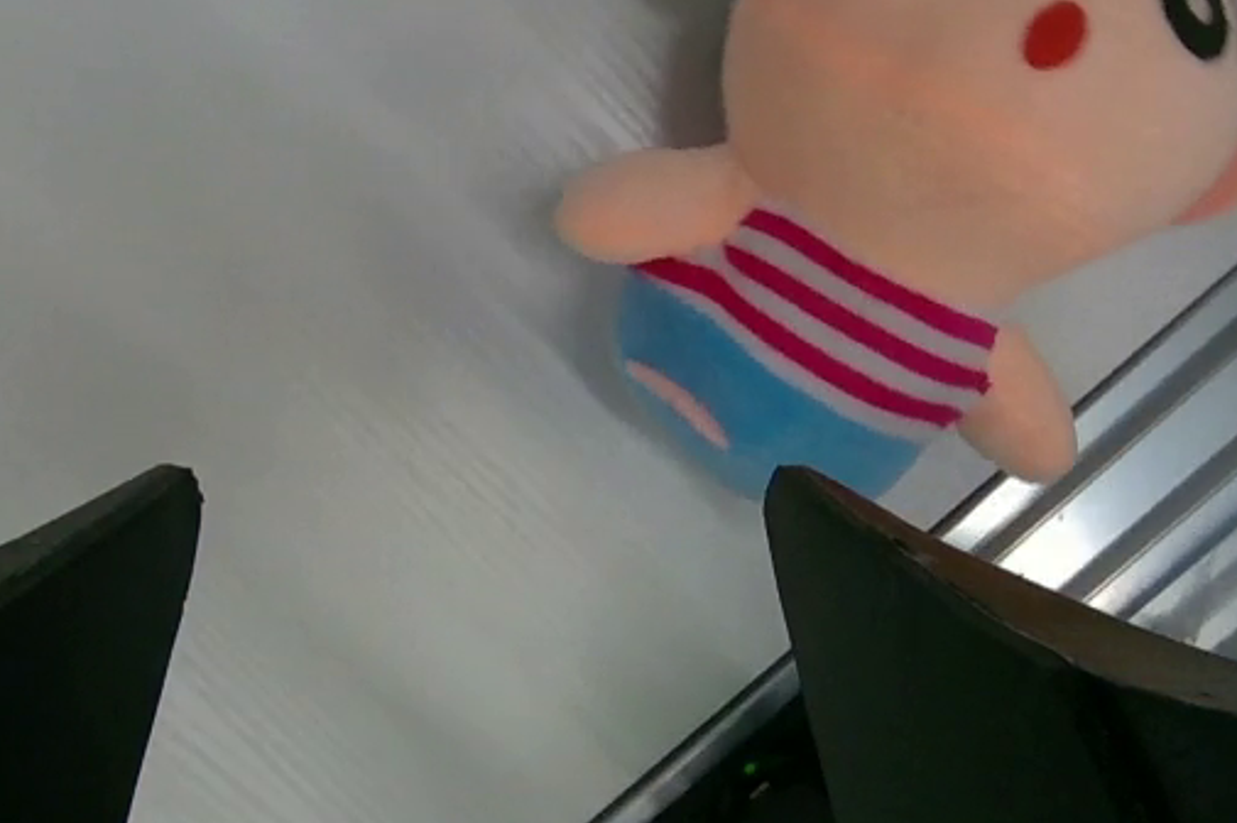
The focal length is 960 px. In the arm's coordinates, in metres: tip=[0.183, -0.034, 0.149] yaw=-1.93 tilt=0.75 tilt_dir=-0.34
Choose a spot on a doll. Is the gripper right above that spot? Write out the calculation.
Doll: at (998, 60)
Spot straight below the gripper: (494, 362)
Gap right in the image ~ 0.095 m
Gap up in the image ~ 0.072 m
Image right, in the arm's axes = (cos(yaw), sin(yaw)) = (cos(-1.93), sin(-1.93)) = (-0.352, -0.936)
Image up, in the arm's axes = (-sin(yaw), cos(yaw)) = (0.936, -0.352)
Move = gap right * image right + gap up * image up = 0.095 * (-0.352, -0.936) + 0.072 * (0.936, -0.352) = (0.034, -0.114) m
New position = tip + move = (0.183, -0.034) + (0.034, -0.114) = (0.217, -0.148) m
Distance to move = sqrt(0.034**2 + (-0.114)**2) = 0.119 m
Lined up (within 0.02 m)? 0.119 >= 0.02, so no
